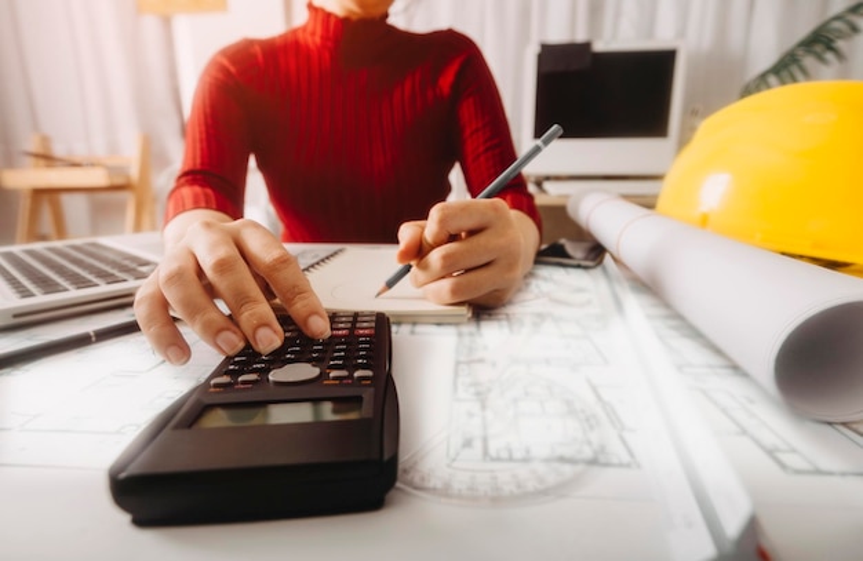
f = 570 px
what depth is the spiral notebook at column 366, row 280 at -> 36.8 centimetres
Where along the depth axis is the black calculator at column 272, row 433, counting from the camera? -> 18.1 centimetres
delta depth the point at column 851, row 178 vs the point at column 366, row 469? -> 11.9 centimetres
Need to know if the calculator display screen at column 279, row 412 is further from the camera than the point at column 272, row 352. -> No
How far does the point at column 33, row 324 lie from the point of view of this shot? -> 32.1 centimetres
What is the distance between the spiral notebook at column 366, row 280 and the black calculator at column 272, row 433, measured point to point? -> 19.3 centimetres
